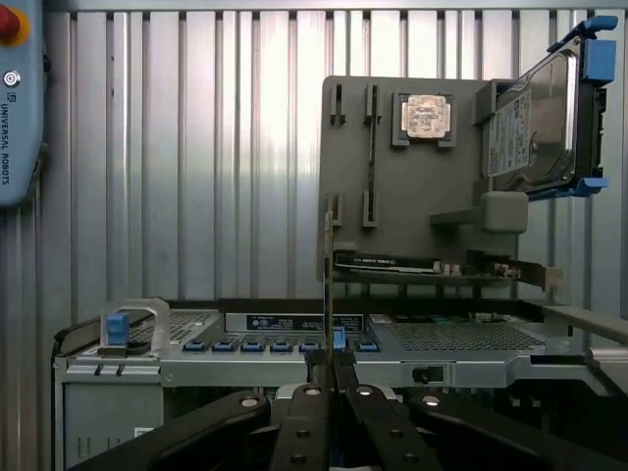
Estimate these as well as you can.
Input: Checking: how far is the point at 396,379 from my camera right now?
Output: 9.7 inches.
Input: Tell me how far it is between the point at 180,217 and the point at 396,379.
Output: 11.2 inches.
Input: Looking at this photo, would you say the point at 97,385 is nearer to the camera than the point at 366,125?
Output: Yes.
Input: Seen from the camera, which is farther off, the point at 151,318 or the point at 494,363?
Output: The point at 151,318.
